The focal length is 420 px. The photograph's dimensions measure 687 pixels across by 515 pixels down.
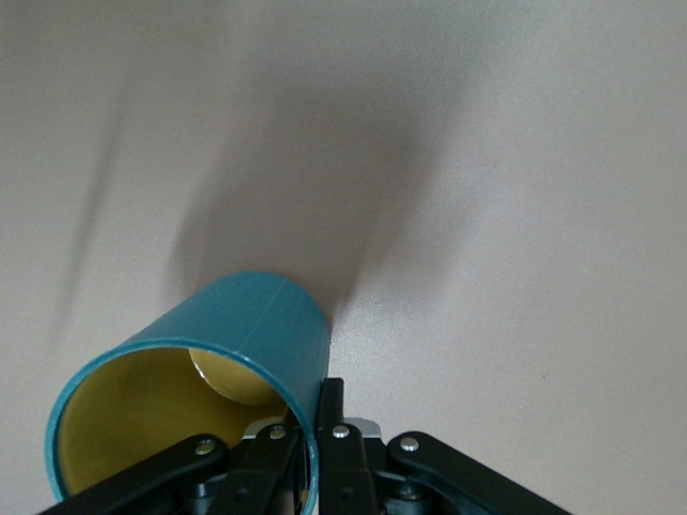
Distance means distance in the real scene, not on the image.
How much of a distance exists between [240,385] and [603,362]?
0.188m

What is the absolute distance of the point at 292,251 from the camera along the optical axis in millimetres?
206

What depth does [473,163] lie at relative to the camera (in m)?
0.198

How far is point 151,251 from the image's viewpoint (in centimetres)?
20.7

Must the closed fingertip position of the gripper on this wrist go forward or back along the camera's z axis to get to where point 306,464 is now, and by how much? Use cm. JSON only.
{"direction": "back", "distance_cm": 4.0}

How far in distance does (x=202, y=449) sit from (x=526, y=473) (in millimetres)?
194

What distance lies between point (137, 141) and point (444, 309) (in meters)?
0.171

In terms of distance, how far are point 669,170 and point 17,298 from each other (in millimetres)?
331

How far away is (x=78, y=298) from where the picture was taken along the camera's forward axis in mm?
212

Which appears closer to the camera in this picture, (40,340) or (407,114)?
(407,114)

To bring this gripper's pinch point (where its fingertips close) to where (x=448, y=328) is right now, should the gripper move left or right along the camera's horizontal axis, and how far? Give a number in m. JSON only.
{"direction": "right", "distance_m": 0.063}

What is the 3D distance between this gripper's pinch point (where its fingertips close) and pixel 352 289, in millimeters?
66

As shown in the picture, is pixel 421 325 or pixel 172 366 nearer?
pixel 172 366

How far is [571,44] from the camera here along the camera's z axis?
0.187 metres

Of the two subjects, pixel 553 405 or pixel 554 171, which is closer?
pixel 554 171

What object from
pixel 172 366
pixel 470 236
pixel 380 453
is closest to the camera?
pixel 380 453

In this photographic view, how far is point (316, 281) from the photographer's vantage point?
0.687ft

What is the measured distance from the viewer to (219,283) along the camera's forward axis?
7.37 inches

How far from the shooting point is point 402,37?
187 millimetres

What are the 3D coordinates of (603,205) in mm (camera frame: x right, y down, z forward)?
(126, -26, 201)

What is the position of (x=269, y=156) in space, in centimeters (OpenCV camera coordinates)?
(-3.6, -4.9, 19.8)

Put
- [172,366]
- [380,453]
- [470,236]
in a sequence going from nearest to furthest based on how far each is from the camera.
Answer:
[380,453] → [172,366] → [470,236]

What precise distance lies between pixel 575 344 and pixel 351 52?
184 millimetres

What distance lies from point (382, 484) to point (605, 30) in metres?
0.211

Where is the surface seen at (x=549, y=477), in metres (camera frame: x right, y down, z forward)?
(0.114, 0.123, 0.230)

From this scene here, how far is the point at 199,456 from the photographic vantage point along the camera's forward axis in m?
0.110

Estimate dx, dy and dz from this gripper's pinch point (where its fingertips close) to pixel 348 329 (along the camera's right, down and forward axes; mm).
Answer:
(12, -23, 50)
